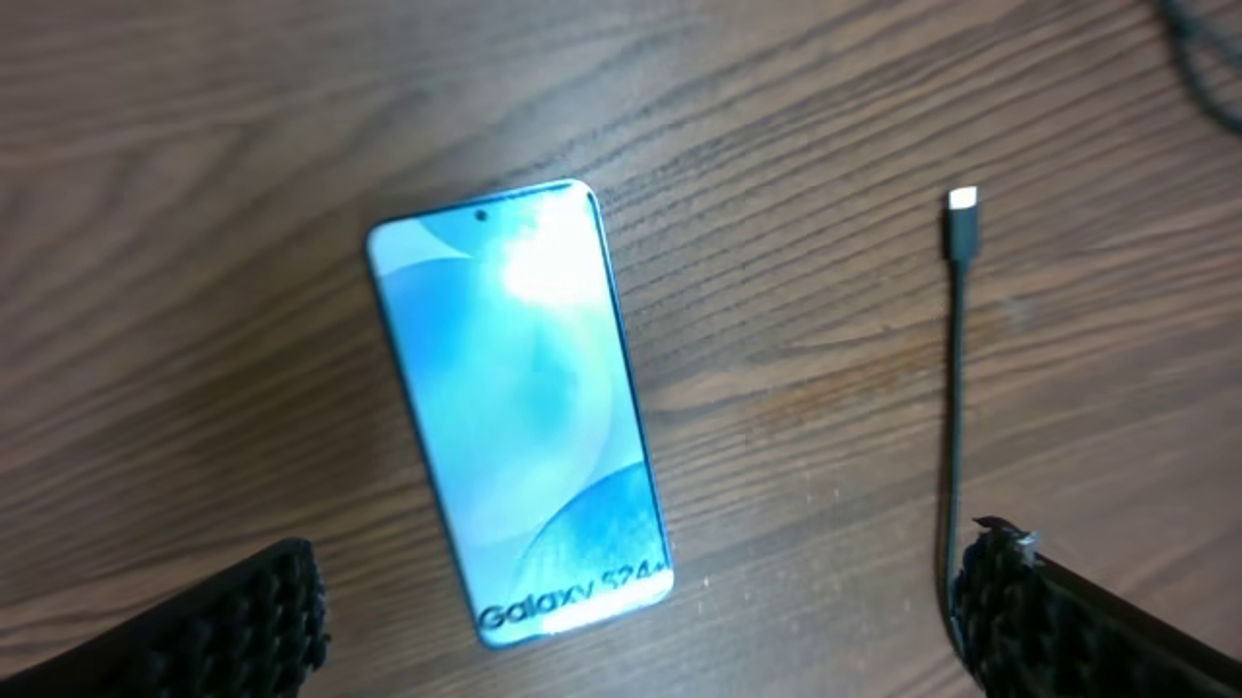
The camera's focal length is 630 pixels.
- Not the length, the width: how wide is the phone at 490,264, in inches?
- Somewhere near 2.9 inches.
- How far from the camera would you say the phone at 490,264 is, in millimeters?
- I'd estimate 205 millimeters.
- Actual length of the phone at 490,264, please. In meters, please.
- 0.157 meters or so.
